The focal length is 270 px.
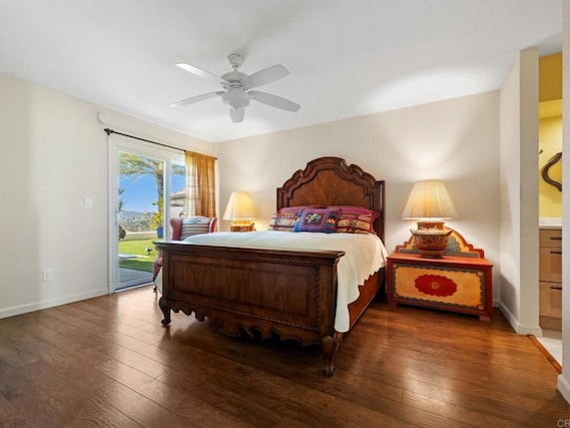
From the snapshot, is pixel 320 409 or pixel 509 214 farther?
pixel 509 214

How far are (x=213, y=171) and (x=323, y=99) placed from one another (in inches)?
97.6

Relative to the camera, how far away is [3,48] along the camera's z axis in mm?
2162

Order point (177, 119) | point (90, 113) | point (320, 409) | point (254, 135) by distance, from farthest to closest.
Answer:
point (254, 135), point (177, 119), point (90, 113), point (320, 409)

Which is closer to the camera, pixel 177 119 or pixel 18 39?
pixel 18 39

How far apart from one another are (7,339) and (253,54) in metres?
3.09

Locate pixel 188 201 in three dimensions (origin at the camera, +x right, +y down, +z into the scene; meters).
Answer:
(-1.61, -0.20, 4.46)

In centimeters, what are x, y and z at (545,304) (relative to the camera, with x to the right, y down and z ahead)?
(222, 77, 246)

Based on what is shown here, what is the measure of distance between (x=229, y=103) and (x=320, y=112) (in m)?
1.65

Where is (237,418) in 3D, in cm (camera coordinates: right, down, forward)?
(-23, 100, 132)

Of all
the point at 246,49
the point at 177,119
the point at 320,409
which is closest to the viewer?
the point at 320,409

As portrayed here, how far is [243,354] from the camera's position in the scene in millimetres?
1946

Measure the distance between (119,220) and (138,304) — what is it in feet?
4.09

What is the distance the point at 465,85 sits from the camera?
302 centimetres

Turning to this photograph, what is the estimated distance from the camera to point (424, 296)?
2.88 metres

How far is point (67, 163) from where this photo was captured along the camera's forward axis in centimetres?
302

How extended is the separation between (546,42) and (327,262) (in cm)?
257

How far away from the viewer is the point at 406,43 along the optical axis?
2.26m

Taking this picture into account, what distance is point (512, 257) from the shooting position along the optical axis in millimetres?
2648

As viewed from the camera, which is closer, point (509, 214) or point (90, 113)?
point (509, 214)

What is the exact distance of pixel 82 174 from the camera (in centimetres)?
316

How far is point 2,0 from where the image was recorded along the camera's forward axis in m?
1.67

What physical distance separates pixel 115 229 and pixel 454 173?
14.1ft
